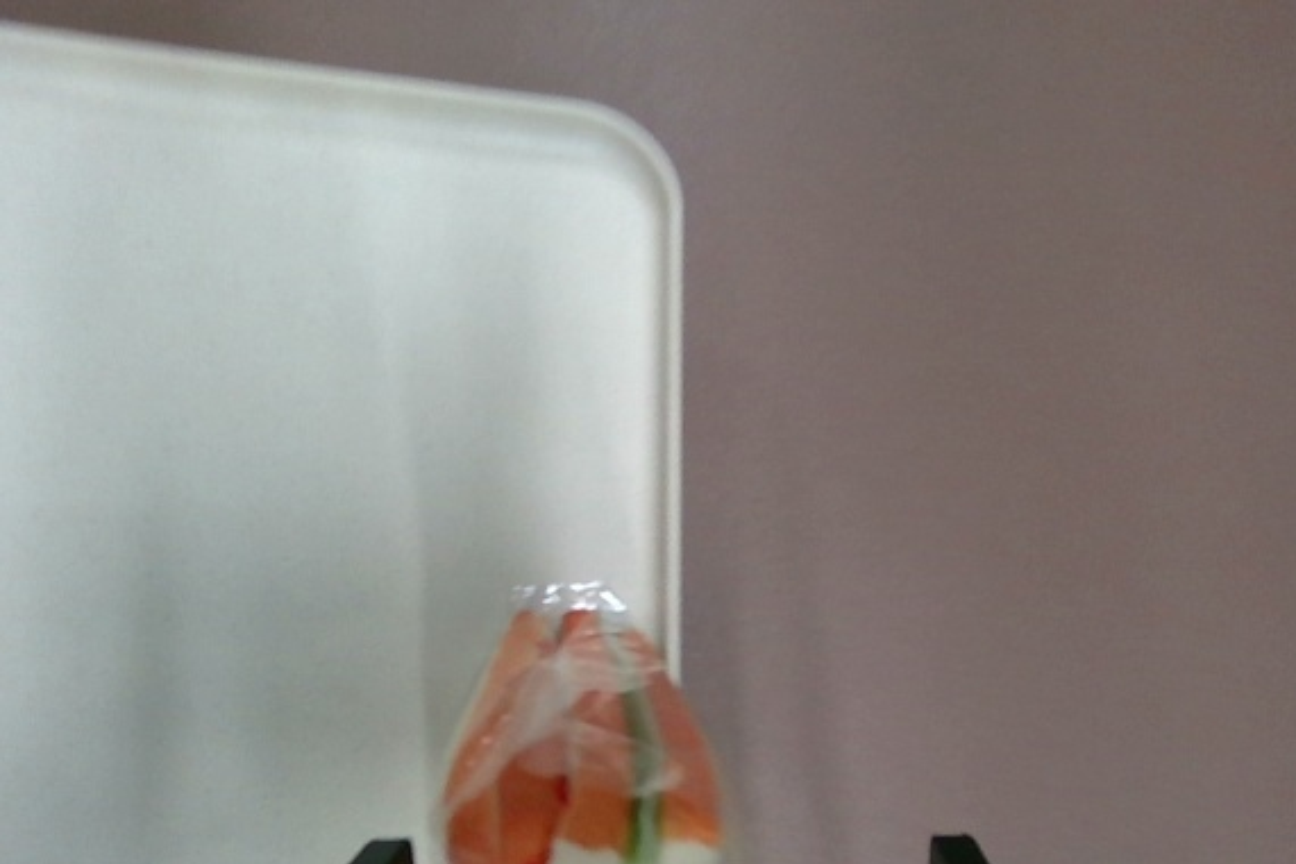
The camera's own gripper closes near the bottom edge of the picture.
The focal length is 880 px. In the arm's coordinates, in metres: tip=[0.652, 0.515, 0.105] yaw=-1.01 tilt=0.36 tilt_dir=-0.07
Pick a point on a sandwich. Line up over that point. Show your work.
Sandwich: pixel (579, 794)
Where the gripper would land: (670, 832)
Offset right in the image ≈ -0.018 m
Offset up in the image ≈ 0.008 m
Image right, in the arm's axes = (cos(yaw), sin(yaw)) = (cos(-1.01), sin(-1.01)) = (0.532, -0.847)
Image up, in the arm's axes = (-sin(yaw), cos(yaw)) = (0.847, 0.532)
Move = offset right × image right + offset up × image up = -0.018 × (0.532, -0.847) + 0.008 × (0.847, 0.532) = (-0.003, 0.020) m
Target = tip + move = (0.652, 0.515) + (-0.003, 0.020) = (0.649, 0.535) m
Length of the move = √((-0.003)² + 0.020²) = 0.02022 m
Lined up already (within 0.02 m)? 0.02022 ≥ 0.02, so no
